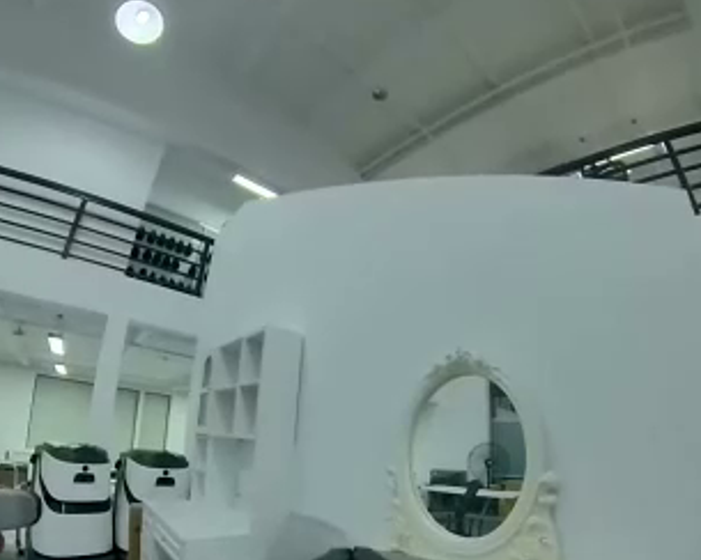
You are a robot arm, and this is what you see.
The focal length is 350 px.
(1) In terms of distance to the camera, which is greater: point <316, 150> or point <444, 411>?
Solution: point <316, 150>
(2) What is the distance between the camera and point <90, 519>? [m] Digits only.
Solution: 1.78
(3) Is it more than 2.7 metres from the camera to point <173, 274>?
Solution: yes
(4) Compare the depth of point <274, 444> and point <159, 315>. Which is farther?
Solution: point <159, 315>
(5) What depth does the camera see point <54, 329> at? [m] Digits only.
Solution: 3.69
